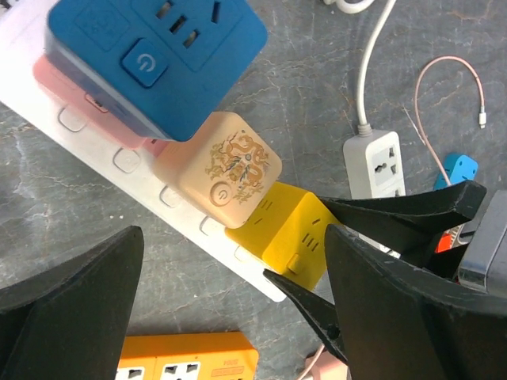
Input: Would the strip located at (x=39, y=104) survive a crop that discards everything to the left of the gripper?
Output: no
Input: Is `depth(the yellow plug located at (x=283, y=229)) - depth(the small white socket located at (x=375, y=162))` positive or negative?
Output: negative
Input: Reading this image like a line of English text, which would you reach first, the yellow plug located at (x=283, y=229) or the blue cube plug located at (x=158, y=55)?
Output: the blue cube plug
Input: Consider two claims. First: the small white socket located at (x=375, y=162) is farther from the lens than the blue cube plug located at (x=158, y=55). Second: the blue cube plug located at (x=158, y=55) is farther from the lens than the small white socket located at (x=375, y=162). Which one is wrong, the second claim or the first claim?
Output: the second claim
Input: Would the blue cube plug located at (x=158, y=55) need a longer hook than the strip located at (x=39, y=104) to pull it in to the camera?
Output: no
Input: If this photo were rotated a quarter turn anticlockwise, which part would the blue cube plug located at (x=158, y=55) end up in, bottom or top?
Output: bottom
